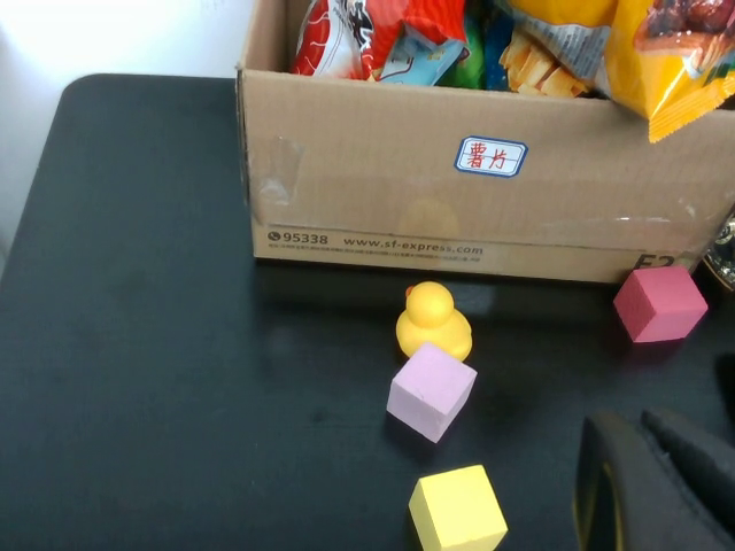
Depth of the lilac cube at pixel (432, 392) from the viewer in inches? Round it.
16 in

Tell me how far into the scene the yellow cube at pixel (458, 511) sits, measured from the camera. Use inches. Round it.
14 in

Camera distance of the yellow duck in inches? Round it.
17 in

